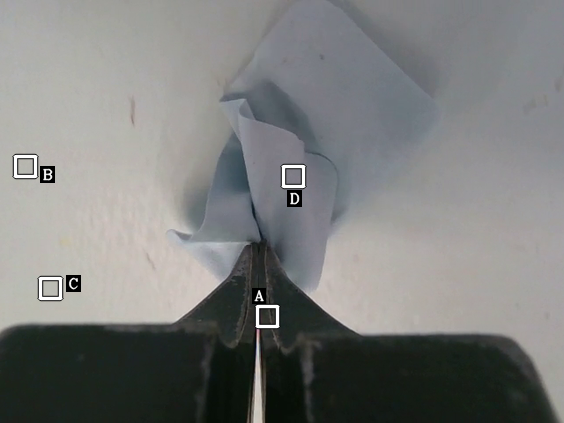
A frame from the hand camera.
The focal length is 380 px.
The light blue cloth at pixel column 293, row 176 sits 157 millimetres from the camera.
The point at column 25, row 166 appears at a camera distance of 163 millimetres.
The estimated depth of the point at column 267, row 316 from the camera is 82 millimetres.
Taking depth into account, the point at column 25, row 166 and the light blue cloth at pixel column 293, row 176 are 120 millimetres apart.
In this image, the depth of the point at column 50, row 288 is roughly 187 millimetres.
